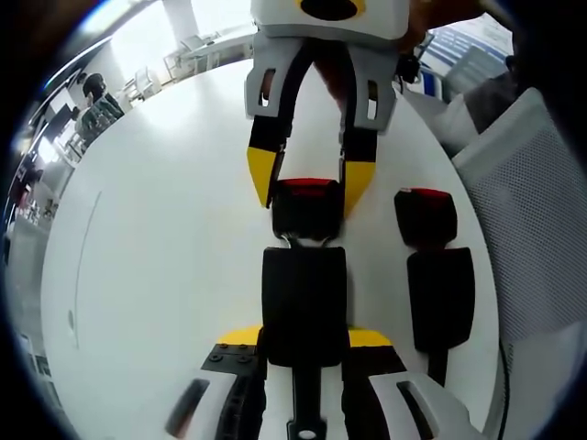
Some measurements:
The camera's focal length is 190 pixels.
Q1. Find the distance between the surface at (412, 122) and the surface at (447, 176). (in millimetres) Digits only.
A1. 99

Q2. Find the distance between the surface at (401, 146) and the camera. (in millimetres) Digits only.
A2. 189

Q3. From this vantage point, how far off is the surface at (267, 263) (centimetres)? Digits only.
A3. 11.0

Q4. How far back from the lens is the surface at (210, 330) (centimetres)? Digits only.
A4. 12.6

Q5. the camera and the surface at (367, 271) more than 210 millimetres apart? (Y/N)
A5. N

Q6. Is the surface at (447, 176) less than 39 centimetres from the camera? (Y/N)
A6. Y

